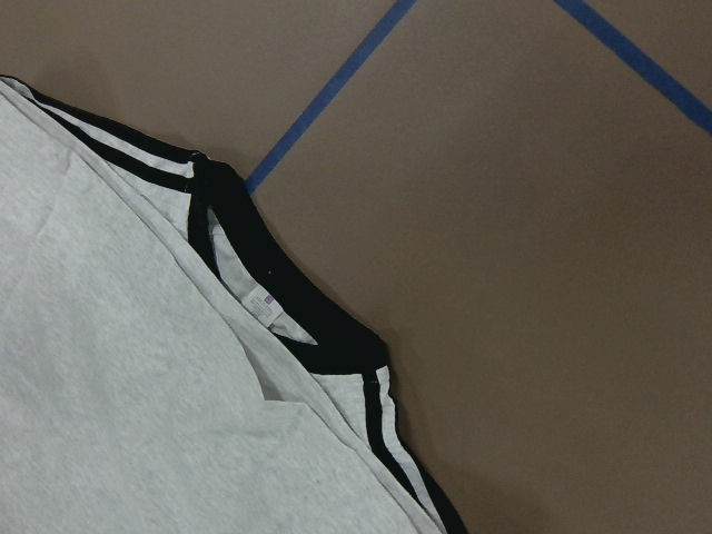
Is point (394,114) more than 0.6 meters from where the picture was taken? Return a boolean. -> False
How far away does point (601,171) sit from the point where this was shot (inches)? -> 11.5 inches.
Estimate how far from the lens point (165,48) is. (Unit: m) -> 0.370 meters.
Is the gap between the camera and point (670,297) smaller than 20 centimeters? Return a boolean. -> False
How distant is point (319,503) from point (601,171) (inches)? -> 10.9 inches.
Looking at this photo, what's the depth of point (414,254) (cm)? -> 32.6 centimeters.
